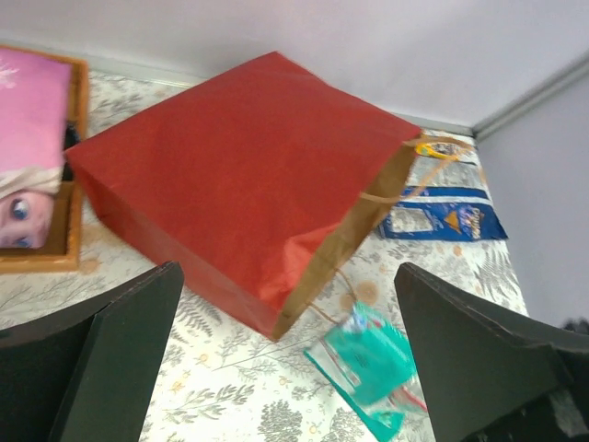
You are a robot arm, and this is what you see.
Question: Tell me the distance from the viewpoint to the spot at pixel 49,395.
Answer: 70mm

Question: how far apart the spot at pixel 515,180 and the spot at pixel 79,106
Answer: 840mm

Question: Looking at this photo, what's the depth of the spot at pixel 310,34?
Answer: 522mm

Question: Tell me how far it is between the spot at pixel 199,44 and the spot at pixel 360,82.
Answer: 289mm

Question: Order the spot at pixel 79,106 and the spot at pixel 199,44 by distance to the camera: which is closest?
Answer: the spot at pixel 79,106

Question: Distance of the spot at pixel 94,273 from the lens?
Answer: 413mm

